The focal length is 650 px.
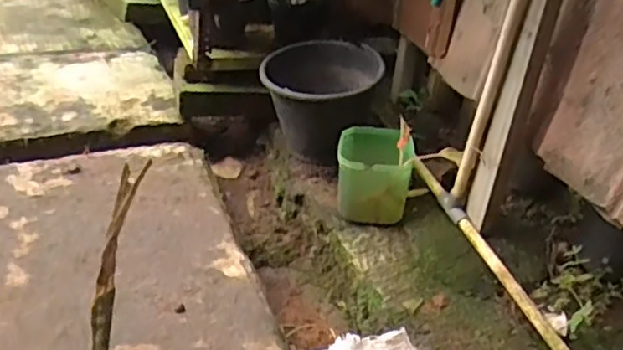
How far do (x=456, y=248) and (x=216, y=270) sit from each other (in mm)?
475

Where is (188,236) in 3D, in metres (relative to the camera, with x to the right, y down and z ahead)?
(-0.246, 0.123, 1.297)

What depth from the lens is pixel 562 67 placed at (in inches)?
43.05

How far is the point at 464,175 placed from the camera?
1.28 m

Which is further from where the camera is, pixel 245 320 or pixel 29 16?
pixel 29 16

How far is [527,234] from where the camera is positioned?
1.40 metres

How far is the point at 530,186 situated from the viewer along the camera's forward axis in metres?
1.40

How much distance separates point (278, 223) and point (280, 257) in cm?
8.6

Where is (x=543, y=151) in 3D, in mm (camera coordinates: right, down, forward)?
(418, -42, 1169)

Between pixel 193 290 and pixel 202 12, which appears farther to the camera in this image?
pixel 202 12

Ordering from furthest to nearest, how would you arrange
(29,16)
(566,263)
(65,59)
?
1. (29,16)
2. (65,59)
3. (566,263)

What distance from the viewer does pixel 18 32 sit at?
2077 millimetres

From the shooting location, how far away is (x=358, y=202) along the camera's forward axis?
4.506 feet

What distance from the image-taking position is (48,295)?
112.7cm

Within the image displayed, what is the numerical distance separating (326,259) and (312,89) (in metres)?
0.45

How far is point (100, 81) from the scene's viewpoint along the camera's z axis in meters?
1.80

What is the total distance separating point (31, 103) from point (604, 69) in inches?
53.66

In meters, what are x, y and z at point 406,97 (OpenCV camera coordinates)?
(0.259, -0.211, 1.761)

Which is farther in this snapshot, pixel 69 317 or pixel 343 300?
pixel 343 300

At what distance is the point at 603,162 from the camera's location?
1040 millimetres

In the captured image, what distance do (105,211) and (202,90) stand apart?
0.47 meters

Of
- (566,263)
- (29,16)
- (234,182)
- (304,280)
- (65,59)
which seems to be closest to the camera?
(566,263)

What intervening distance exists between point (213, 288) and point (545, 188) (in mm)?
726
